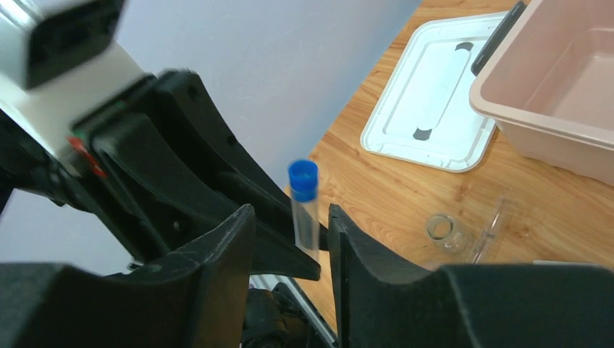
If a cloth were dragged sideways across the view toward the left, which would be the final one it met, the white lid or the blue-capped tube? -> The blue-capped tube.
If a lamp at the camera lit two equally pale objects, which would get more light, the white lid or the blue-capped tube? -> The blue-capped tube.
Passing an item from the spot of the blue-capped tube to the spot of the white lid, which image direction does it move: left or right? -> Right.
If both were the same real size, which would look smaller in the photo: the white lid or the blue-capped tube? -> The white lid.
